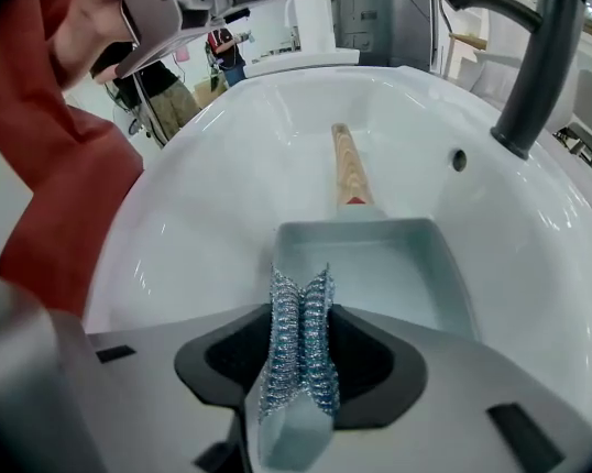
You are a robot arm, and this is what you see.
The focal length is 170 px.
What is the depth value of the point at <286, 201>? Roughly 8.9 inches from the viewpoint.
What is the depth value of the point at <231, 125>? Roughly 7.0 inches from the viewpoint.
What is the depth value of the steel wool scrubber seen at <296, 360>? Roughly 3.2 inches from the viewpoint.
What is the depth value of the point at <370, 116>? Roughly 9.5 inches from the viewpoint.
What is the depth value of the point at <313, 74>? Roughly 9.1 inches from the viewpoint.
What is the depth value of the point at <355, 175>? Roughly 6.8 inches from the viewpoint.
